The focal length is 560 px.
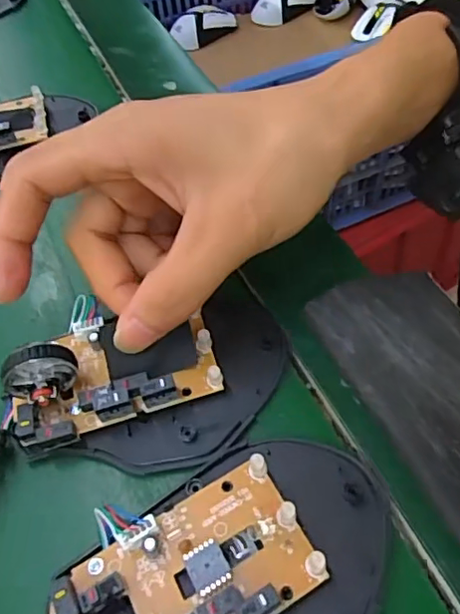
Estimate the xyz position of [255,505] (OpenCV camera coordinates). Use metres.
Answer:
(0.009, 0.066, 0.193)

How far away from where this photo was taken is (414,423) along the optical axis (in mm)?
201

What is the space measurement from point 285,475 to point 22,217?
0.134 meters

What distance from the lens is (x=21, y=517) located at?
20.6 centimetres

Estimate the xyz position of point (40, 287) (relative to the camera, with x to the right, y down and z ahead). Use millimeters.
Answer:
(-84, -9, 254)

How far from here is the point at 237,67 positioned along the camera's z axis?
86.7 cm

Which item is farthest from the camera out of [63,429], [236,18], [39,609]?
[236,18]

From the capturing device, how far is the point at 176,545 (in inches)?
7.39

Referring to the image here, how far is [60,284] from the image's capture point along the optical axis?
0.253 metres

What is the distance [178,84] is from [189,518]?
10.24 inches

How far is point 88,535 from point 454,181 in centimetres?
21.4

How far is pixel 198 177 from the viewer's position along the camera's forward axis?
7.70 inches

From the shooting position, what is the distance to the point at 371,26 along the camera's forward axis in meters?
0.825

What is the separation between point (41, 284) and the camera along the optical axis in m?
0.254

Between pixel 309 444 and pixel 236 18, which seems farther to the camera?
pixel 236 18

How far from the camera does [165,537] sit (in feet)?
0.623

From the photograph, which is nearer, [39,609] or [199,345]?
[39,609]

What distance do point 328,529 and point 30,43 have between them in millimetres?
377

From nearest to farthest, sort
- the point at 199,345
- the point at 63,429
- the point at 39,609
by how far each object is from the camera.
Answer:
1. the point at 39,609
2. the point at 63,429
3. the point at 199,345

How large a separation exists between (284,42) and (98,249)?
30.95 inches

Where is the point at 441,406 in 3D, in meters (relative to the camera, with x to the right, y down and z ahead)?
(0.078, 0.036, 0.206)

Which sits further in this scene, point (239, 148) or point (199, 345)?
point (199, 345)

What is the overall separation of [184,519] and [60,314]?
4.20 inches
